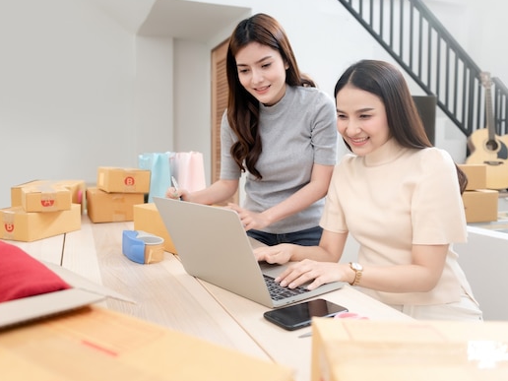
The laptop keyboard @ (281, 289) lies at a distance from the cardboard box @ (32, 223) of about 2.8 feet.
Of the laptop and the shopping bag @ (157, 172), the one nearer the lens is the laptop.
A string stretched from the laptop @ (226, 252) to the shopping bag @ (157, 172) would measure 3.2 feet.
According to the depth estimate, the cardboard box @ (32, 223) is 6.1 feet from the camera.
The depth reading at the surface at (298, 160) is 6.1 feet.
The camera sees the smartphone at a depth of 4.0 feet.
